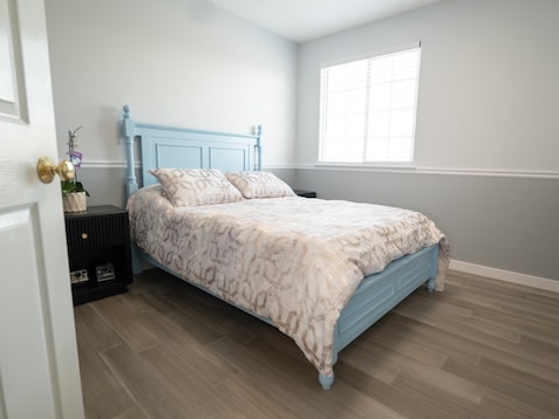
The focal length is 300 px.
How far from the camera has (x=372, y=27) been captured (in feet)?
10.6

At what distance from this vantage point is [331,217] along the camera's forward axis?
2.09 meters

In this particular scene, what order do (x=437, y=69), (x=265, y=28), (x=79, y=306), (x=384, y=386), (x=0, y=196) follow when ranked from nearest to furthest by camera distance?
(x=0, y=196), (x=384, y=386), (x=79, y=306), (x=437, y=69), (x=265, y=28)

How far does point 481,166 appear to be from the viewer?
2.59 metres

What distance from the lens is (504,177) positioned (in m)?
2.46

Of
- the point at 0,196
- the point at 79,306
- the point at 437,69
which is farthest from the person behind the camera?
the point at 437,69

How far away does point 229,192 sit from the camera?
2760mm

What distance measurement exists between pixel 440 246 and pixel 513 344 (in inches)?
32.2

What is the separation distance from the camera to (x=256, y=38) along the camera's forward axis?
3.58 metres

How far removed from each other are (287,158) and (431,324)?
293 centimetres

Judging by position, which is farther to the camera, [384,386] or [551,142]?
[551,142]

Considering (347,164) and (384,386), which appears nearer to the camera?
(384,386)

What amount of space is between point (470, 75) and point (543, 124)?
76 cm

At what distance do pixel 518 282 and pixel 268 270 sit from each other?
7.81 feet

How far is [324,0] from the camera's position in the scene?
113 inches

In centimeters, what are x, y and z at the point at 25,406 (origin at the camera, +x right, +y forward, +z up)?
(-57, 73, -45)

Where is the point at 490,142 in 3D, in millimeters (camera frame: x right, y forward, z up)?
(1944, 2528, 619)

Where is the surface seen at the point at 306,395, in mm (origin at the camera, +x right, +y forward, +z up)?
(128, 1316, -829)

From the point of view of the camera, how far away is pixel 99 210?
2.43 meters

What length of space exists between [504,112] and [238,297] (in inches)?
107

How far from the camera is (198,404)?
1298mm

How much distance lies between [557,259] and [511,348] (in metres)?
1.26
